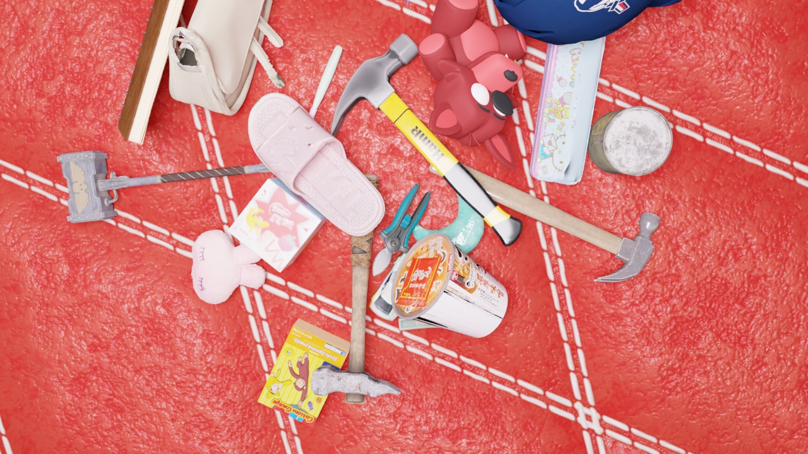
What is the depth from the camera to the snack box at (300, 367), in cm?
85.4
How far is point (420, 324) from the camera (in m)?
0.836
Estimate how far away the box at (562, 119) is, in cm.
80.4
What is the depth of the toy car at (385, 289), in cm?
84.0
